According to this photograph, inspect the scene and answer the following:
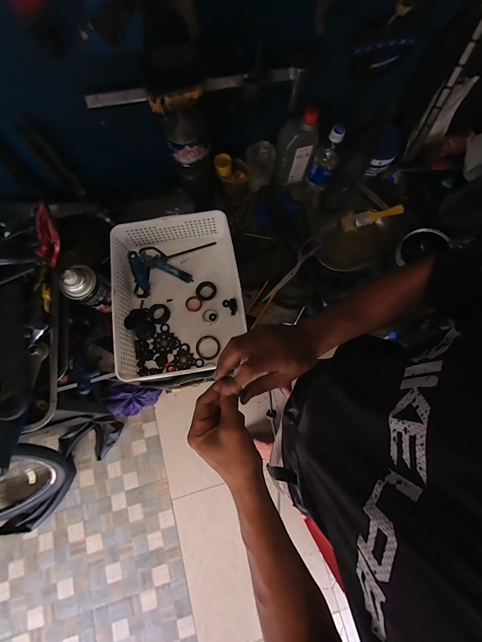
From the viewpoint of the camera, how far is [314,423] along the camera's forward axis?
1.340ft

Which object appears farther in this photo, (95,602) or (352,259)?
(95,602)

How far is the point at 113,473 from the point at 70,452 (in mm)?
234

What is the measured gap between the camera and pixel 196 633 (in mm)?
1134

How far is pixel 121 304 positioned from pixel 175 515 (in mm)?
1166

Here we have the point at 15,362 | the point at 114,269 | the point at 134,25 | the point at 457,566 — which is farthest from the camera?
the point at 114,269

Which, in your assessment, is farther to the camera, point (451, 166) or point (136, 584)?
point (136, 584)

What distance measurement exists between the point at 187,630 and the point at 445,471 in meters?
1.542

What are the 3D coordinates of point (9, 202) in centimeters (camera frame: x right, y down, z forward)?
(-49.1, -25.2, 57.9)

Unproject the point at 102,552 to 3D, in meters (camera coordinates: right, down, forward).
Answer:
(-0.616, 1.027, 1.210)

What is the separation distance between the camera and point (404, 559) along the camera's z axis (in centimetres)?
19.7

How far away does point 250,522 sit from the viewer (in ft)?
1.036

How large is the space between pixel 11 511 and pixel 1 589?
0.302m

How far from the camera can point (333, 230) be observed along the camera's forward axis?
69.5cm

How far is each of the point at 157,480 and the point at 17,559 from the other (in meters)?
0.655

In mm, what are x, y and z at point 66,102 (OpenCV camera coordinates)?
(-292, -366, 457)

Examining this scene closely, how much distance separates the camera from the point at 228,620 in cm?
116.2

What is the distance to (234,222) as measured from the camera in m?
0.684

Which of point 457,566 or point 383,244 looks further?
point 383,244

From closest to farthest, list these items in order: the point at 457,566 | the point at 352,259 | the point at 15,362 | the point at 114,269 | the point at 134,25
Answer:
the point at 457,566
the point at 134,25
the point at 15,362
the point at 114,269
the point at 352,259

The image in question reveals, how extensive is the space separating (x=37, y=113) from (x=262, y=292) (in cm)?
51.3

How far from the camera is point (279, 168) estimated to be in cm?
67.5

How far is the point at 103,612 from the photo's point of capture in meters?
1.148
